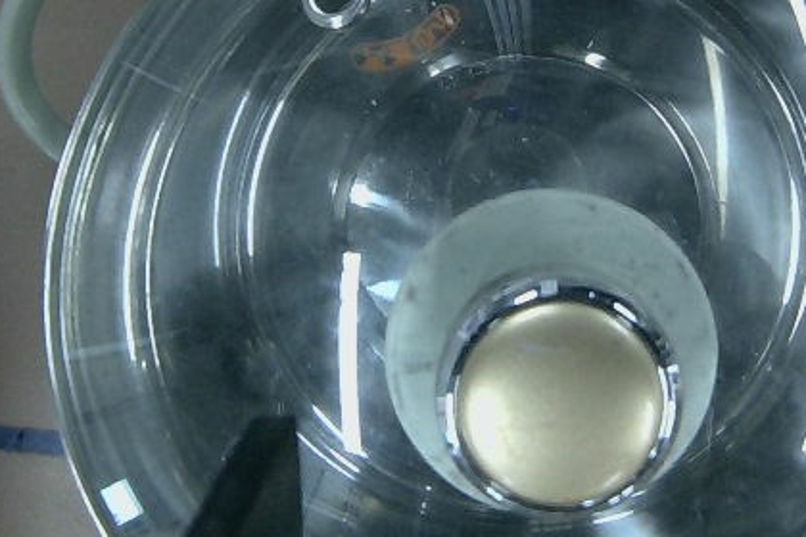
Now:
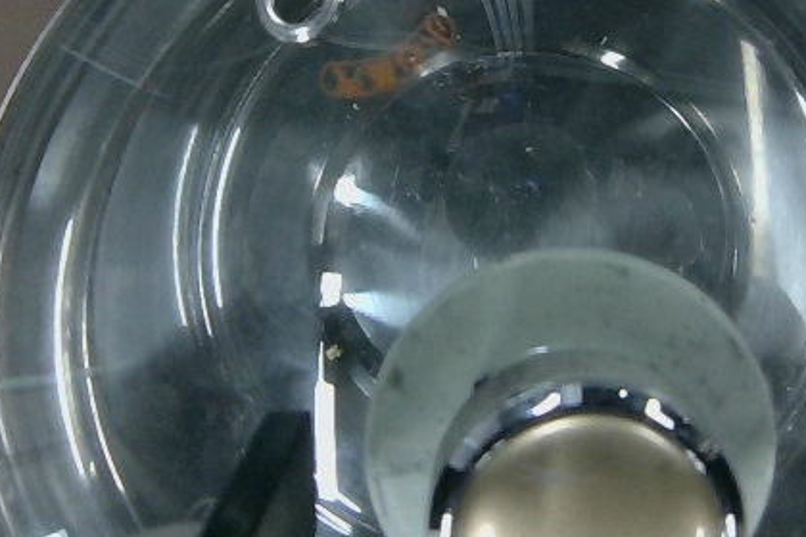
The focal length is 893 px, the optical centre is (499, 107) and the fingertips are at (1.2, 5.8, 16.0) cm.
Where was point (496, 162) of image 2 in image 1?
[496, 151]
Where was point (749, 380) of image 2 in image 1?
[694, 295]
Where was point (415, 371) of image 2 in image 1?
[426, 287]
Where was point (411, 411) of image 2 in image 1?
[423, 320]
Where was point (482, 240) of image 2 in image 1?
[482, 199]
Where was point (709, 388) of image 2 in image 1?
[661, 301]
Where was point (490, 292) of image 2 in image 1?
[486, 223]
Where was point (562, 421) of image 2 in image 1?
[540, 308]
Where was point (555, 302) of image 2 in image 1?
[538, 228]
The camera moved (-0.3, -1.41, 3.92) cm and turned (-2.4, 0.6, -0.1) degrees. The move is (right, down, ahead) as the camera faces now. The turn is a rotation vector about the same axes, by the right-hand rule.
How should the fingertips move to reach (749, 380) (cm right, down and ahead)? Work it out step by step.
Match in image 1: (694, 295)
Lens distortion: small
Without the rotation = (694, 295) rotated by (2.4, -0.6, 0.1) degrees = (682, 256)
Parallax in y = 256 - 380 = -124 px
Pixels from centre = 256 - 107 = 149 px
Depth = (focal length * move down - pixels from centre * move ahead) / parallax = (893 * (-1.41) - 149 * 3.92) / (-124) = (-1259.13 - 584.08) / (-124) = -1843.21 / (-124) = 14.9 cm
Right of the camera = (x - centre x) * depth / focal length = (749 - 499) * 14.9 / 893 = 4.2 cm
Down from the camera = (y - centre y) * depth / focal length = (380 - 107) * 14.9 / 893 = 4.6 cm
From the fingertips = (right, down, depth) - fingertips = (4.2, 4.6, 14.9) - (1.2, 5.8, 16.0) = (3.0, -1.2, -1.1) cm
Would closing now pinch that exact spot? maybe
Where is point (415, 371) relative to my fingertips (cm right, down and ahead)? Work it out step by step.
Match in image 1: (426, 287)
Lens distortion: small
Without the rotation = (426, 287) rotated by (2.4, -0.6, 0.1) degrees = (417, 248)
Parallax in y = 248 - 371 = -123 px
Pixels from centre = 248 - 107 = 141 px
Depth = (focal length * move down - pixels from centre * move ahead) / parallax = (893 * (-1.41) - 141 * 3.92) / (-123) = (-1259.13 - 552.72) / (-123) = -1811.85 / (-123) = 14.7 cm
Right of the camera = (x - centre x) * depth / focal length = (415 - 499) * 14.7 / 893 = -1.4 cm
Down from the camera = (y - centre y) * depth / focal length = (371 - 107) * 14.7 / 893 = 4.3 cm
From the fingertips = (right, down, depth) - fingertips = (-1.4, 4.3, 14.7) - (1.2, 5.8, 16.0) = (-2.6, -1.5, -1.3) cm
Would closing now pinch that exact spot? maybe
